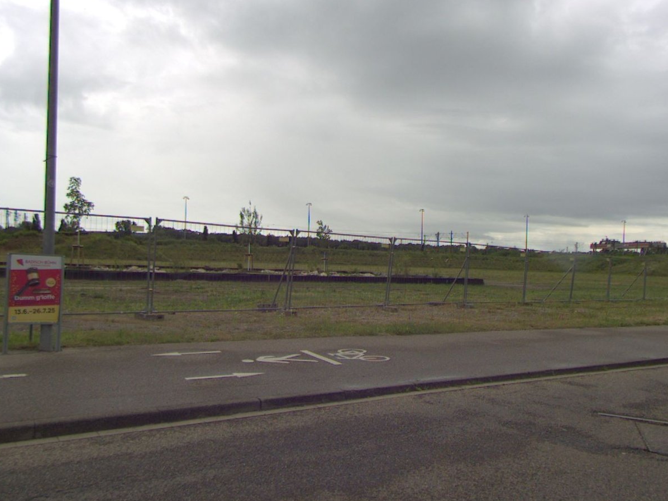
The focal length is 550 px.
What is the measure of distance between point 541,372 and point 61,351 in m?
6.47

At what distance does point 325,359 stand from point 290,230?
6006 millimetres

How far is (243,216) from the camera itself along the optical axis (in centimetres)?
4415

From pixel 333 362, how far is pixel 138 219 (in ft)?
18.2

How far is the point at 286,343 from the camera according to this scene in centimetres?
859

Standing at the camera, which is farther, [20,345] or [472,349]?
[472,349]

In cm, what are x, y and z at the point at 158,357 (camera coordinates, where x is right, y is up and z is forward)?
(-229, -134, 703)

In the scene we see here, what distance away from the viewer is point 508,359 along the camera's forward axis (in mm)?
8202

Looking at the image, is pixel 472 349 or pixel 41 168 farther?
pixel 472 349

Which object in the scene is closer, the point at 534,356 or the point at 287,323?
the point at 534,356

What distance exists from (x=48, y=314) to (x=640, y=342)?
33.2 ft

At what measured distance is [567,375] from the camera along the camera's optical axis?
7.56 metres

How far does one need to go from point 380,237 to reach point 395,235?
1.84 ft

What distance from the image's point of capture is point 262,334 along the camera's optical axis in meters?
9.46

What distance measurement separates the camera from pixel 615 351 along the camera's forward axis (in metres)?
9.44

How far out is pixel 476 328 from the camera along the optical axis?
11.5 metres

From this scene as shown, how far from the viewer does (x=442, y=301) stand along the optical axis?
18222 millimetres

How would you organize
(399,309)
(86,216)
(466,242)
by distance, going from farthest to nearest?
(466,242) > (399,309) > (86,216)

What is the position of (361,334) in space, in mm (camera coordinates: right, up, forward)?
(472, -1451, 9840)

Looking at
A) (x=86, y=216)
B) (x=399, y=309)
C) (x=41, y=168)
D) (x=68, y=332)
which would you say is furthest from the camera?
(x=399, y=309)

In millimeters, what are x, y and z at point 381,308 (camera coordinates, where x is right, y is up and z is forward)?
(1268, -1511, 15047)

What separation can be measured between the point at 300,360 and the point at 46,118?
4569mm

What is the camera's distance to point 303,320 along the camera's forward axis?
1169cm
